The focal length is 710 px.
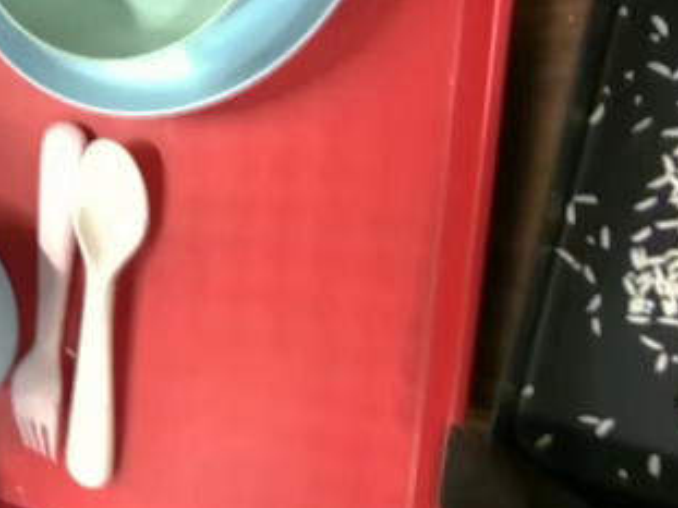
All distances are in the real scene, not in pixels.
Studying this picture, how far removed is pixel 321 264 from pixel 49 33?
0.130 metres

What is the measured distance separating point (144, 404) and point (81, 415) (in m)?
0.030

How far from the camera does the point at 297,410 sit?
0.923 feet

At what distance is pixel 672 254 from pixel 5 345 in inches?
10.04

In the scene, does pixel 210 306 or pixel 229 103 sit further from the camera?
pixel 210 306

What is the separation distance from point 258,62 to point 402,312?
0.102m

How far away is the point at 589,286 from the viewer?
0.801 ft

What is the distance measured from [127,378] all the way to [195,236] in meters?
0.074

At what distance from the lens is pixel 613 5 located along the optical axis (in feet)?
0.722

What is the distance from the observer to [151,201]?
0.276 metres

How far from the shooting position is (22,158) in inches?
11.30

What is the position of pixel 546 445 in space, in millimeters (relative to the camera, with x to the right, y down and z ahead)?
(68, 64, 262)

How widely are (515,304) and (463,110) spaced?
0.224 feet

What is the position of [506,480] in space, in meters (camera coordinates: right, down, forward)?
(0.017, 0.024, 0.081)

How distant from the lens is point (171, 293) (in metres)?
0.284

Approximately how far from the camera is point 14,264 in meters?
0.302

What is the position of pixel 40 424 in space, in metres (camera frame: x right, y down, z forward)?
(-0.137, 0.079, 0.313)

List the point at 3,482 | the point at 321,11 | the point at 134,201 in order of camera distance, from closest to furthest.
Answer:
1. the point at 321,11
2. the point at 134,201
3. the point at 3,482

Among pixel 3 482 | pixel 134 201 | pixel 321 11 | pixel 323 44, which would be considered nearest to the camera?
pixel 321 11

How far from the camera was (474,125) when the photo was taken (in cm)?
23.1

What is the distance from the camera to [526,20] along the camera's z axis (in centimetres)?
22.9

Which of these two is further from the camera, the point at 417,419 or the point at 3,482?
the point at 3,482
